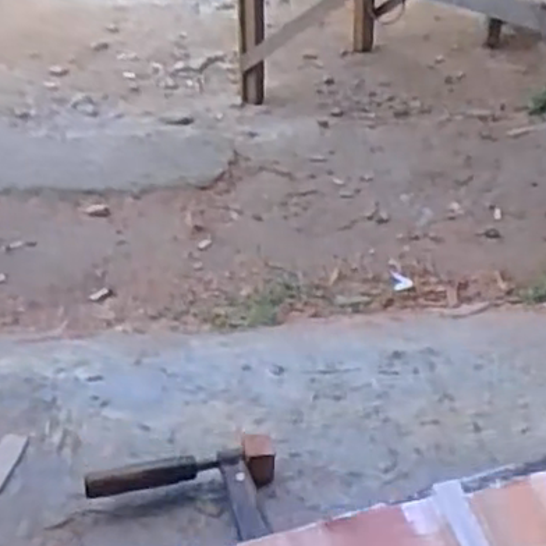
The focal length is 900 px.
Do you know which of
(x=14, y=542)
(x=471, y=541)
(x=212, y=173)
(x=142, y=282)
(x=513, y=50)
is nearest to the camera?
(x=471, y=541)

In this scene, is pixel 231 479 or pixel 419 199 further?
pixel 419 199

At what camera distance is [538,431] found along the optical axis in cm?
106.9

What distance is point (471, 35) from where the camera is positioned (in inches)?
87.61

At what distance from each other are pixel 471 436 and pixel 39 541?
497mm

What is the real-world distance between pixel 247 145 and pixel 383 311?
1.832ft

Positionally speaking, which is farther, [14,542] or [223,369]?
[223,369]

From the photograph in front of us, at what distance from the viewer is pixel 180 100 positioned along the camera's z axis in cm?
197.3

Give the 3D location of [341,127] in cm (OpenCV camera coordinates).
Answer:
(14.5, -30.5, 188.4)

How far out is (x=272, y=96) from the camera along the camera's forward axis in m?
2.008

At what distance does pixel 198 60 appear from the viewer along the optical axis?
2.112 meters

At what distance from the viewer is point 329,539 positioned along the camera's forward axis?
824mm

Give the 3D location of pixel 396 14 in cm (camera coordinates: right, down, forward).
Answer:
(29.6, -62.1, 214.9)

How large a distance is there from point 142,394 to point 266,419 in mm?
157

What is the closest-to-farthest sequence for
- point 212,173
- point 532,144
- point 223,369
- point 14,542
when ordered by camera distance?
point 14,542 → point 223,369 → point 212,173 → point 532,144

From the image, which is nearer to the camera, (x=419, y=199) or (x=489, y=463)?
(x=489, y=463)

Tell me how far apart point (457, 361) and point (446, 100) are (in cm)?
100.3

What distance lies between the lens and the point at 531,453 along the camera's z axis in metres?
1.023

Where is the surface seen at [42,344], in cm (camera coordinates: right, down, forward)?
(-30.9, 9.7, 125.6)

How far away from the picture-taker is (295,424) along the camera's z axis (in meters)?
1.070

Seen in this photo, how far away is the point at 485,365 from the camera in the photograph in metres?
1.167

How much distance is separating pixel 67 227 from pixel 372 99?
0.807 metres

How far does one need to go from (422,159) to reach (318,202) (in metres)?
0.296
